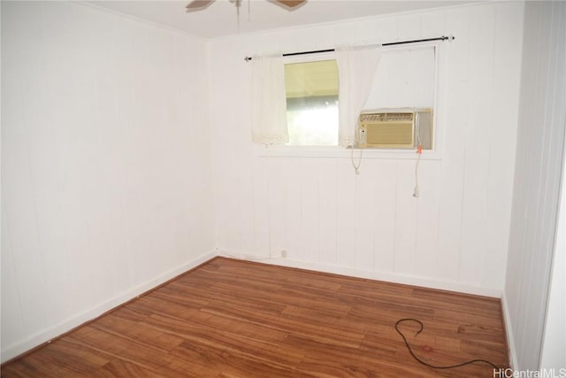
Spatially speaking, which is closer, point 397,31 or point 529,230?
point 529,230

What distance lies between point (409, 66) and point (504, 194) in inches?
53.5

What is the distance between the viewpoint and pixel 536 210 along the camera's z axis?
6.58 ft

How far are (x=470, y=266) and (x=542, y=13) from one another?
6.83 feet

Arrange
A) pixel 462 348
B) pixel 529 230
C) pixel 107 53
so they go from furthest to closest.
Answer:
pixel 107 53
pixel 462 348
pixel 529 230

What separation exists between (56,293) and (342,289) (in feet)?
7.76

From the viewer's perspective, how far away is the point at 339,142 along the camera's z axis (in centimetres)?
364

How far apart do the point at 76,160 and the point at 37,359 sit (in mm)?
1404

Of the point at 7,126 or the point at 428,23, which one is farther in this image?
the point at 428,23

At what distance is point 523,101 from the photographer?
9.24ft

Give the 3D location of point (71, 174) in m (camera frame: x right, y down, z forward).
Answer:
(-1.59, -0.11, 2.88)

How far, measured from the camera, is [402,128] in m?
3.44

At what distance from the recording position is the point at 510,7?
9.84 ft

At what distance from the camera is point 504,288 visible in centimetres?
324

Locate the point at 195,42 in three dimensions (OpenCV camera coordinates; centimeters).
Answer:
(-93, -156, 408)

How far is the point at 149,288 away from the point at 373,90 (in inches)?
110

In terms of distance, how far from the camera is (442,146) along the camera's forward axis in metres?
3.35

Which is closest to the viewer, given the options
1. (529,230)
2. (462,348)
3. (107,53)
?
(529,230)

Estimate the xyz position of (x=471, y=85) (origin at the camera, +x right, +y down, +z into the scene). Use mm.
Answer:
(1569, -860, 3189)

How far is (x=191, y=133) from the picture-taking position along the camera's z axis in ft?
13.4

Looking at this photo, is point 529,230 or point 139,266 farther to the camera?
point 139,266

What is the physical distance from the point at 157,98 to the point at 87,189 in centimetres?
111

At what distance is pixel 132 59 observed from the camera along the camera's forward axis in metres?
3.34
